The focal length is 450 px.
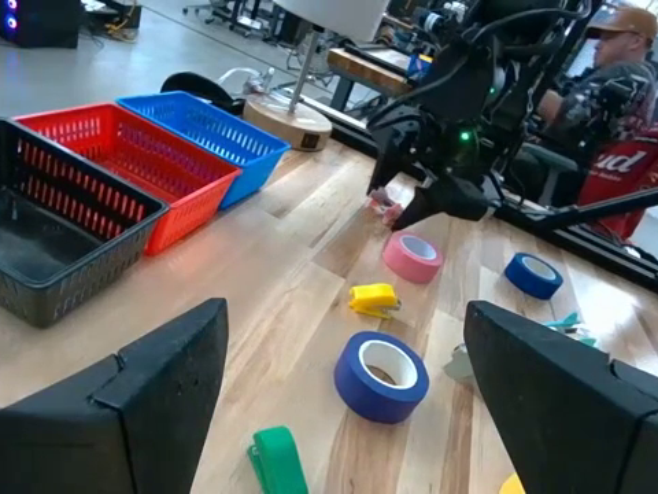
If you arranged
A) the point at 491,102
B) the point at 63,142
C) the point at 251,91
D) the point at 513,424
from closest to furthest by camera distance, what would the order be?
1. the point at 513,424
2. the point at 63,142
3. the point at 491,102
4. the point at 251,91

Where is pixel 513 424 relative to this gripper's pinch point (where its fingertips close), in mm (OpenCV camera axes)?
(31, 15, -22)

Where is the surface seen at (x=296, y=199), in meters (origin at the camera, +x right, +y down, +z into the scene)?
(-0.039, -0.056, 0.529)

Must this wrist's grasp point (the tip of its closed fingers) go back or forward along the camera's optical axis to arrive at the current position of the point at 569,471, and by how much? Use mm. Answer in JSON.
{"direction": "back", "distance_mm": 37}

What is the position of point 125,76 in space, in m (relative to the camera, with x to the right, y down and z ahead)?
(-1.476, -1.237, 3.144)

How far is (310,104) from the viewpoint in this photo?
82.3 cm

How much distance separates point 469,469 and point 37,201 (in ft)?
1.231

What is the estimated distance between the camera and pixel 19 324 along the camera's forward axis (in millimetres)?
254

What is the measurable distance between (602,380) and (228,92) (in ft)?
2.192

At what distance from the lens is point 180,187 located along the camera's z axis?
43.4 cm

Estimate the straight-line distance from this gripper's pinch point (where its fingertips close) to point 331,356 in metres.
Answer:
0.231

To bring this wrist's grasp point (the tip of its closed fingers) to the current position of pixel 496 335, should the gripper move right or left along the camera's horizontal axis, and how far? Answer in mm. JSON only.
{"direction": "right", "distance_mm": 29}

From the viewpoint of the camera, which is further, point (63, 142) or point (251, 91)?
point (251, 91)

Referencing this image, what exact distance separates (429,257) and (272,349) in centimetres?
22.8

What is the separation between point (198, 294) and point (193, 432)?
26.2 centimetres

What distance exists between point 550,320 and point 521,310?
0.124ft

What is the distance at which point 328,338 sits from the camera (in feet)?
1.140

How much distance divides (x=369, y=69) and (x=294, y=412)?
169.0 centimetres

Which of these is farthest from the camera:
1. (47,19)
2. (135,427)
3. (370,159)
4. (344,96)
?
(47,19)

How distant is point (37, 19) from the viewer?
295.1 centimetres

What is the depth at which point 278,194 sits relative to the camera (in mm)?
522

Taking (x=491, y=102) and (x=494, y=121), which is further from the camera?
(x=494, y=121)

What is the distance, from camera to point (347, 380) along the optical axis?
0.974ft

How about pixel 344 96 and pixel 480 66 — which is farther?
pixel 344 96

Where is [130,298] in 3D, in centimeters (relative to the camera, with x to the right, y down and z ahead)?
(-13.9, 3.6, 30.5)

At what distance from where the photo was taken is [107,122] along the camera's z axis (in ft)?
1.390

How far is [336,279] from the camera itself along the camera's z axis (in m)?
0.420
